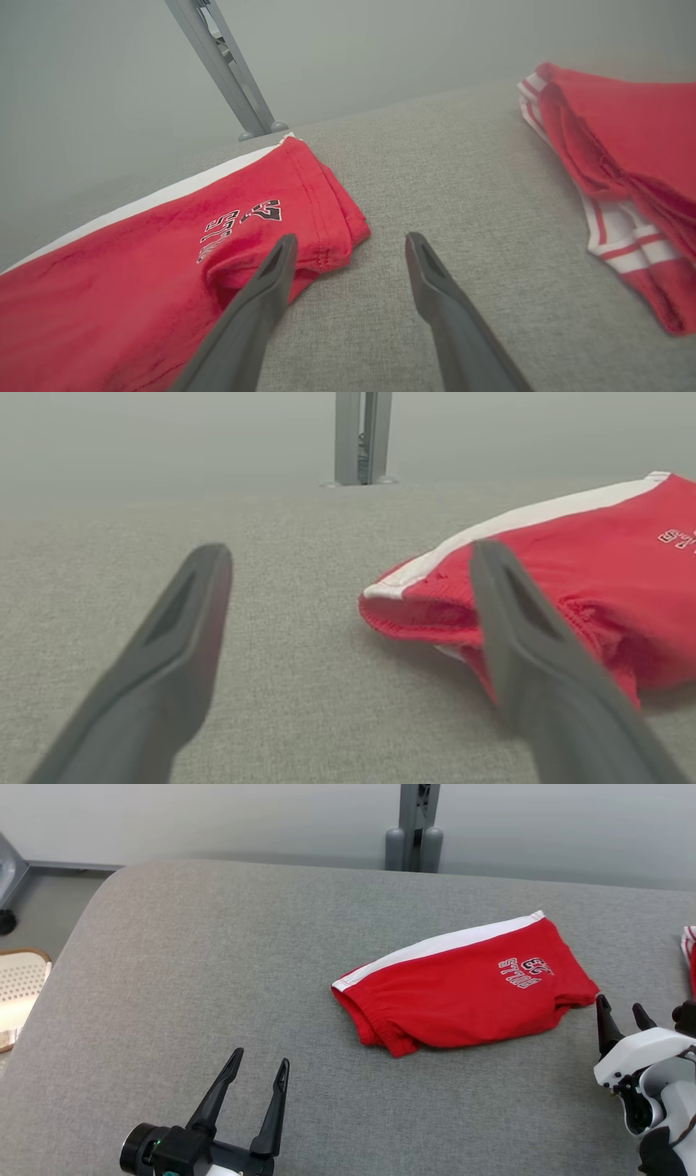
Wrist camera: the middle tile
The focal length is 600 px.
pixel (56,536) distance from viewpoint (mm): 396
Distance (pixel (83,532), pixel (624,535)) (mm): 353
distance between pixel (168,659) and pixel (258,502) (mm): 380
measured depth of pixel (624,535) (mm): 369
